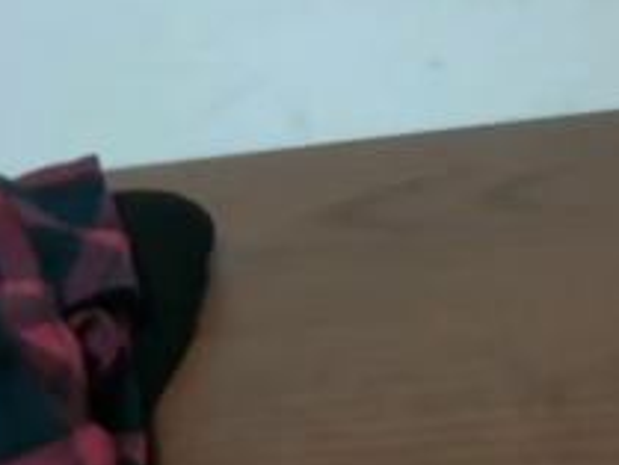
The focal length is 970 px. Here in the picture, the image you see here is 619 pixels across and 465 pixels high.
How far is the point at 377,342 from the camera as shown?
0.423 meters

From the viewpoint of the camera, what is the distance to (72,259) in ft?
1.282

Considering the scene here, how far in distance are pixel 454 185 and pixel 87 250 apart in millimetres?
222

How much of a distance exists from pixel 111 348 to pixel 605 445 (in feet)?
0.616

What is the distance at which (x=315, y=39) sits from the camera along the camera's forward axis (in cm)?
59.4

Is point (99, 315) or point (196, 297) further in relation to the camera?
point (196, 297)

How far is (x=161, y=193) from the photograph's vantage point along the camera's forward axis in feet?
1.695

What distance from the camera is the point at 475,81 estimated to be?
0.598 m

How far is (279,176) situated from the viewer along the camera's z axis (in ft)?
1.951

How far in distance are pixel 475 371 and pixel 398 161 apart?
0.714 ft

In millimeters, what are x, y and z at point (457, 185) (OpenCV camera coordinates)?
(85, -27, 543)

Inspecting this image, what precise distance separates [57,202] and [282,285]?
10.7cm

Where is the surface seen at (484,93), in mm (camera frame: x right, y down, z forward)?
(111, -88, 601)

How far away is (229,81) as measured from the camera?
0.611 m

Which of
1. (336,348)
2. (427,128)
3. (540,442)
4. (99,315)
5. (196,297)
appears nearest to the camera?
(540,442)

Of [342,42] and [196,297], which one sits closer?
[196,297]

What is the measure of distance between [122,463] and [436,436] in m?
0.113

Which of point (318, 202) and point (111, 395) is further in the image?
point (318, 202)

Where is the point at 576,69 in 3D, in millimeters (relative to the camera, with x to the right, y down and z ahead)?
(167, -103, 589)

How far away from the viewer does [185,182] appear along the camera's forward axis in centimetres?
60.8

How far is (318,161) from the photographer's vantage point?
60.3 cm

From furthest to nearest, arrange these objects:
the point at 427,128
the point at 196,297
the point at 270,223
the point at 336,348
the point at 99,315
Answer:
the point at 427,128
the point at 270,223
the point at 196,297
the point at 336,348
the point at 99,315

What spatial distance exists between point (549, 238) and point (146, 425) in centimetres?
21.0
